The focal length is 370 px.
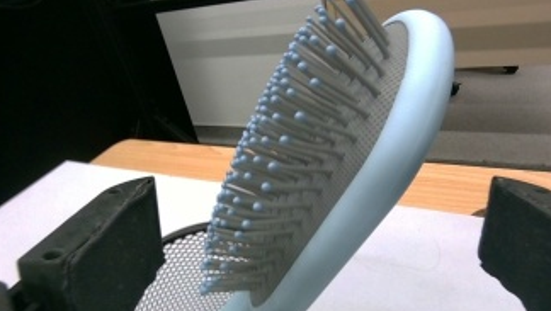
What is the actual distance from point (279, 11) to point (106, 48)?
0.65 meters

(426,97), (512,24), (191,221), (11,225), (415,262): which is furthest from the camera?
(512,24)

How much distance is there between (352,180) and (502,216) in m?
0.04

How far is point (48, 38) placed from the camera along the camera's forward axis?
1.31 metres

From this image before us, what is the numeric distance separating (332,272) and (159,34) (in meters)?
1.44

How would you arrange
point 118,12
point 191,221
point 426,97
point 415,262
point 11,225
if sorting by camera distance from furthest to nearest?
point 118,12 > point 11,225 > point 191,221 > point 415,262 > point 426,97

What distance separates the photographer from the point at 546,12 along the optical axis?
1.03 meters

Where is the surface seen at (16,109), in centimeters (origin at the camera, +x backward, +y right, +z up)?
(-126.8, -87.1, 15.3)

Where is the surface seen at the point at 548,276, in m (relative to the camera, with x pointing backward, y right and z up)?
(-0.071, 0.055, -0.024)

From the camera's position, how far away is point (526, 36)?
109.2cm

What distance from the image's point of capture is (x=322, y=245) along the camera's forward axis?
98mm

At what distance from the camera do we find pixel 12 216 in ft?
1.48

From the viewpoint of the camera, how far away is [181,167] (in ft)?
1.63

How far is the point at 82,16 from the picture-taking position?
4.520 ft

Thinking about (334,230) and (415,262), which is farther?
(415,262)

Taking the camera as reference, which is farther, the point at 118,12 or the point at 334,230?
the point at 118,12

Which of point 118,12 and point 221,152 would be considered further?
point 118,12

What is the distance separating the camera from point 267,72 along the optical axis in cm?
151.6

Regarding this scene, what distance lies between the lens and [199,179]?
1.506ft

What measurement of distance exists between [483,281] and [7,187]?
1470mm

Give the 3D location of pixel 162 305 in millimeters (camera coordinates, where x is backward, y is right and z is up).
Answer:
(-195, -60, -80)

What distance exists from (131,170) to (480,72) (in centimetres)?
187.9

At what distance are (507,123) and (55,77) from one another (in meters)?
1.72
